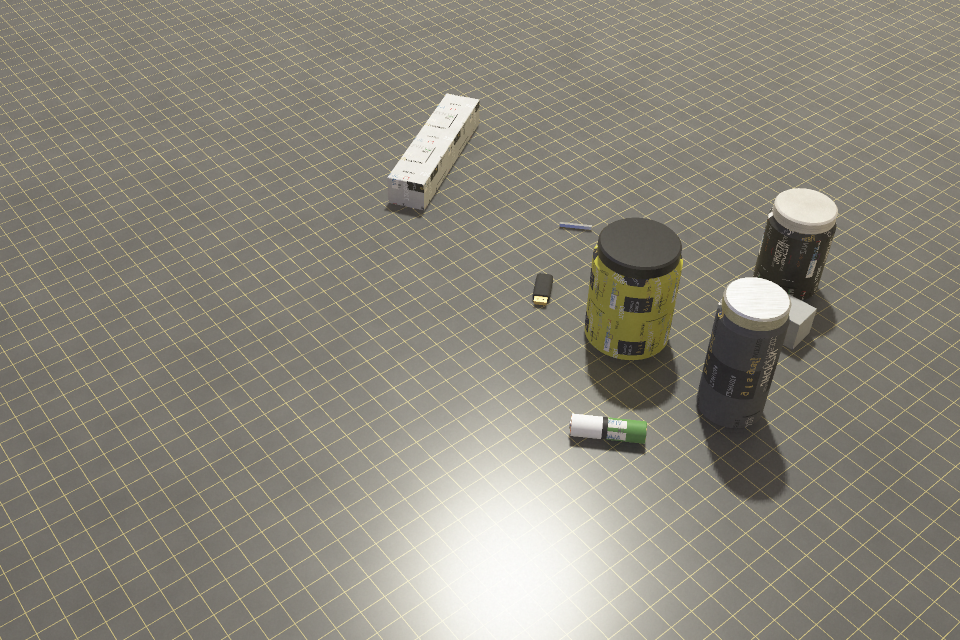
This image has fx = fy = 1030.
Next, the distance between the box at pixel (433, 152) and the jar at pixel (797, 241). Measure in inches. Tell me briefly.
I get 17.6 inches.
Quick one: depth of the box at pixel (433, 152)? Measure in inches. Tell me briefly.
Roughly 49.4 inches.
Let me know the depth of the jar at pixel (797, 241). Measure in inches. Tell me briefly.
Roughly 41.7 inches from the viewpoint.
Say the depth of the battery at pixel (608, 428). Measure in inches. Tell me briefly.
37.7 inches.
